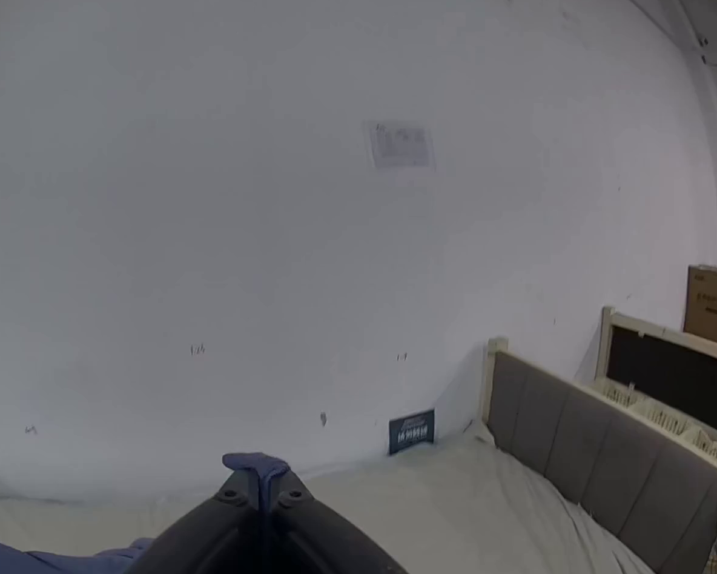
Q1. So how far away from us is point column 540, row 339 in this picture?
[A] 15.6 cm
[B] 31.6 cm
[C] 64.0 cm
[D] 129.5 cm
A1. D

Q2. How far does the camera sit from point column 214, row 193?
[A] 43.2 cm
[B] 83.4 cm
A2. B

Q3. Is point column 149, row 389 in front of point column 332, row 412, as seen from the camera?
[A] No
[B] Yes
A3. B

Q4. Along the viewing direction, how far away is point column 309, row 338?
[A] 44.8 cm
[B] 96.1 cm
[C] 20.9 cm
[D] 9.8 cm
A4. B

